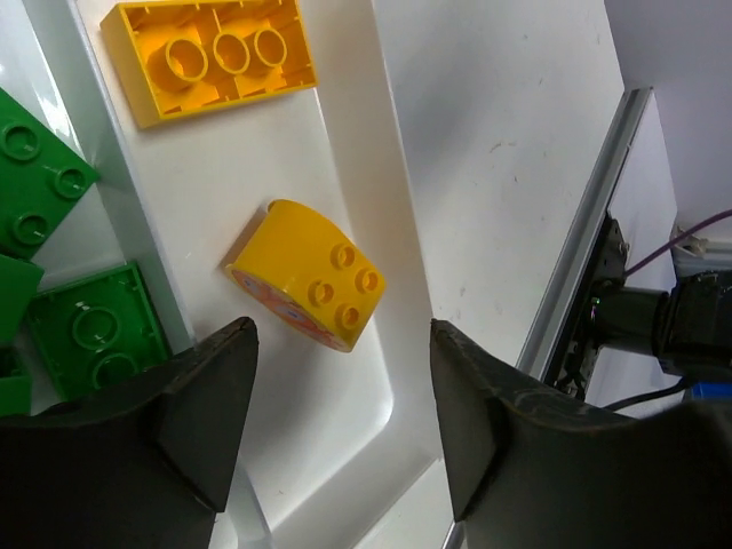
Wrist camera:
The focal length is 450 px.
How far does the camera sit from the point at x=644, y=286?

23.1 in

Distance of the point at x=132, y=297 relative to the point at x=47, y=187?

1.5 in

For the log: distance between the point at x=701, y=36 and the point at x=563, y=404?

22.2 in

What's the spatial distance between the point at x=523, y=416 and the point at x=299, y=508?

7.0 in

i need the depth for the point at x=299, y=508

8.4 in

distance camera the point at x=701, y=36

18.0 in

